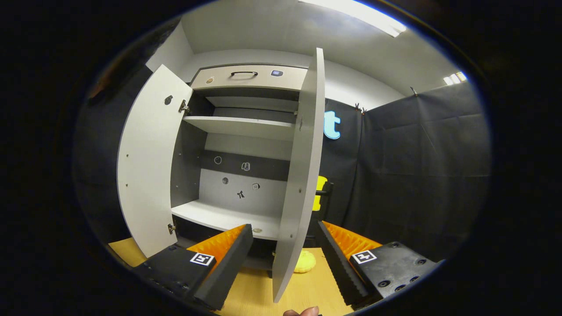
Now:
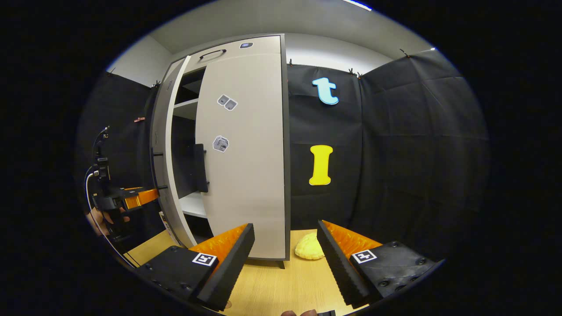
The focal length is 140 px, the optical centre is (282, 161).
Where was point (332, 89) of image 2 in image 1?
[336, 124]
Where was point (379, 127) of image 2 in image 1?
[372, 164]
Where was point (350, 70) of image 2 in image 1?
[356, 105]
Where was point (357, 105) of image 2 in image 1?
[356, 141]
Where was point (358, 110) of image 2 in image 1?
[356, 146]
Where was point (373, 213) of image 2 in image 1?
hidden
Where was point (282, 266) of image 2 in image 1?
[271, 276]
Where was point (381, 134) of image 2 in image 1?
[373, 170]
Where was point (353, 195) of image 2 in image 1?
[339, 222]
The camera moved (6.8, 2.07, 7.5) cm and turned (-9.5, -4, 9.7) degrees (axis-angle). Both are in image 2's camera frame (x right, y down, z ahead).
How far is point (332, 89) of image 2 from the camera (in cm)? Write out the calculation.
Match in image 1: (336, 124)
Lens distortion: too large to triangulate
Depth by eye: about 95.2 cm
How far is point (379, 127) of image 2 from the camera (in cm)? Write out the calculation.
Match in image 1: (372, 164)
Lens distortion: too large to triangulate
Depth by eye: about 81.0 cm
